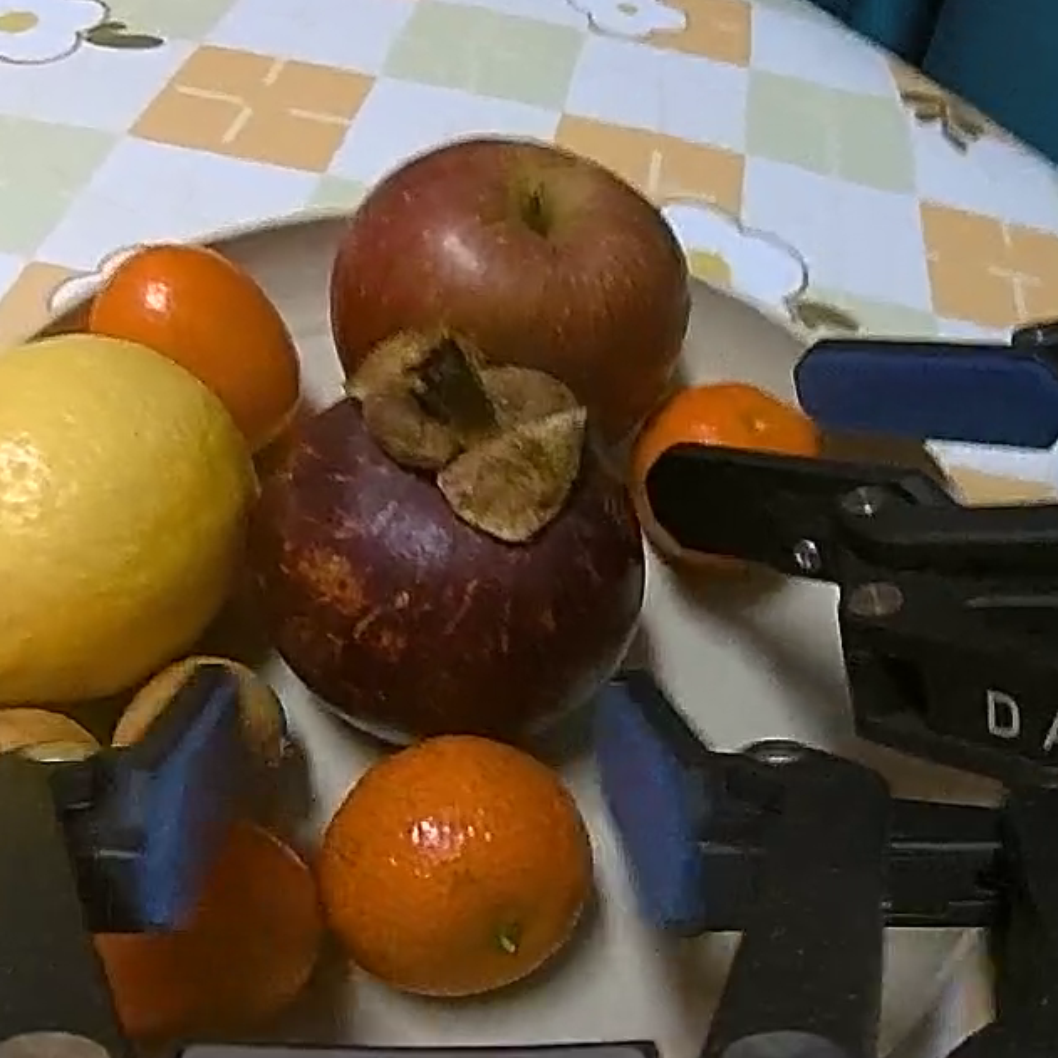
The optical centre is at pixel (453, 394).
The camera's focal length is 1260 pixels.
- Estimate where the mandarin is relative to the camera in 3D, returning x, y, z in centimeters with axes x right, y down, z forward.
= [0.4, 6.0, 15.2]
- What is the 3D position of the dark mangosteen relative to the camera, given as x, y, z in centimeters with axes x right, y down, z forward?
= [0.3, 2.4, 16.9]
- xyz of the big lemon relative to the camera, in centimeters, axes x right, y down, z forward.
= [-5.0, 1.7, 17.3]
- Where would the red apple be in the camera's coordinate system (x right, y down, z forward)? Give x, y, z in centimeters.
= [1.5, -2.3, 21.3]
